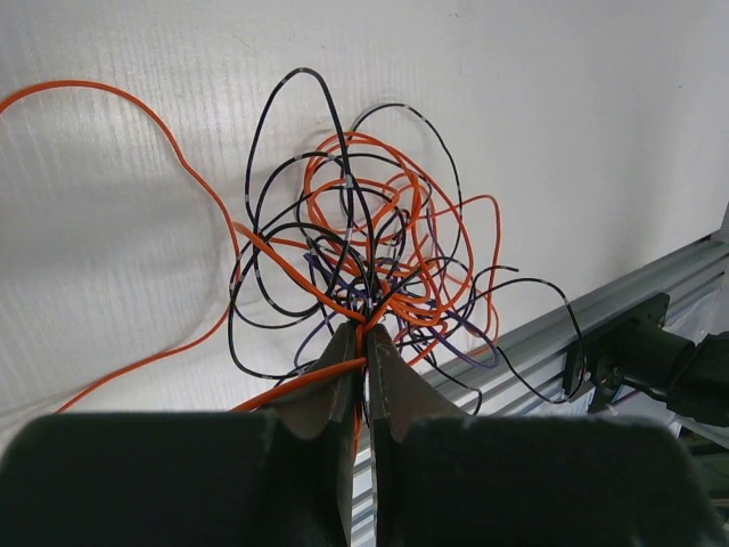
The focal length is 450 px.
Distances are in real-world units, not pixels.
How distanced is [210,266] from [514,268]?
234 mm

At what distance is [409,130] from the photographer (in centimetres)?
24.7

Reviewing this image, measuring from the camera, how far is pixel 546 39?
283 mm

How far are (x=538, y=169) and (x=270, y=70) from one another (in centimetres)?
21.2

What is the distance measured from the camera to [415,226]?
0.255 meters

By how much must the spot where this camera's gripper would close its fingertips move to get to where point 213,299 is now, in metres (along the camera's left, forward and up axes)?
(0.065, 0.069, 0.009)

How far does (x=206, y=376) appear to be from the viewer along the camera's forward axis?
0.230 metres

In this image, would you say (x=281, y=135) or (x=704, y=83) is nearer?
(x=281, y=135)

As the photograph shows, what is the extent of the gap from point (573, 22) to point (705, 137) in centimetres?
29.2

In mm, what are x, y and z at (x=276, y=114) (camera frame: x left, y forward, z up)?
(34, 204, 77)

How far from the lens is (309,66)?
0.205 m

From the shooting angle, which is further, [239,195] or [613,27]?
[613,27]

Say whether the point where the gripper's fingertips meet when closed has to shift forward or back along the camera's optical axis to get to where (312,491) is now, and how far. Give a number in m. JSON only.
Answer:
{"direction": "back", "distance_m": 0.096}

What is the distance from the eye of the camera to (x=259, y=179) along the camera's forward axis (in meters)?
0.210

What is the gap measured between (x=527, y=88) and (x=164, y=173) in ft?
0.767

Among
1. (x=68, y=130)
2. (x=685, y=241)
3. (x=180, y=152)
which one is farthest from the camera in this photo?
(x=685, y=241)

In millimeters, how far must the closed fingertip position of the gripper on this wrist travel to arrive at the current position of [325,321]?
108

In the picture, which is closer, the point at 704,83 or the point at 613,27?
the point at 613,27

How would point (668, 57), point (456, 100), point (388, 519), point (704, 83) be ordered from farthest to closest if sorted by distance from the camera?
point (704, 83) → point (668, 57) → point (456, 100) → point (388, 519)

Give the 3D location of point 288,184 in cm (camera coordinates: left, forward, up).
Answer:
(3.0, 21.9, 4.8)

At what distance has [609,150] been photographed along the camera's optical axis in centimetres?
36.6

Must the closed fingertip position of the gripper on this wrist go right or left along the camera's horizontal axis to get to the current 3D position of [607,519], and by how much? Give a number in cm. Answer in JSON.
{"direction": "right", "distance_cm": 1.8}

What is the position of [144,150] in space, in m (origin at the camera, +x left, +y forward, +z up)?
(0.083, 0.180, 0.053)

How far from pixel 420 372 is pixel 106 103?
0.828 feet

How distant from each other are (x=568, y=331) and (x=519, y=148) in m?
0.213

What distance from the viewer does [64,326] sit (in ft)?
0.611

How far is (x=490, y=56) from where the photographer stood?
0.859 feet
